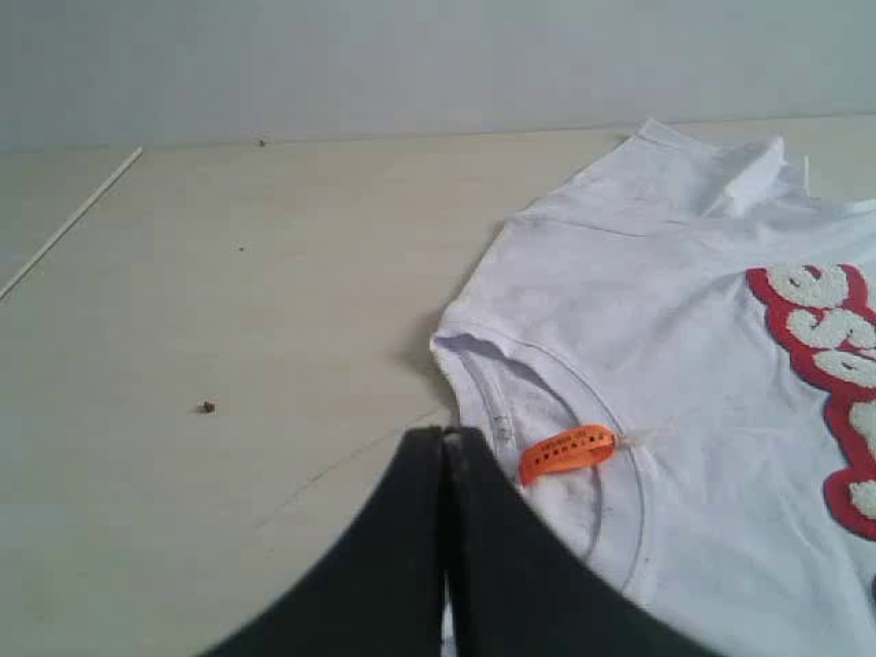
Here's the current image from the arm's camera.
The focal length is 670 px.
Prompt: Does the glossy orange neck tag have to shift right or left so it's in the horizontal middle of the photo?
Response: Left.

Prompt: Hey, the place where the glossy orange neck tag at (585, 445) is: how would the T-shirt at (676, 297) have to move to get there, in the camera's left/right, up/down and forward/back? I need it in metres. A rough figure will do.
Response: Left 0.08 m, down 0.07 m and back 0.11 m.

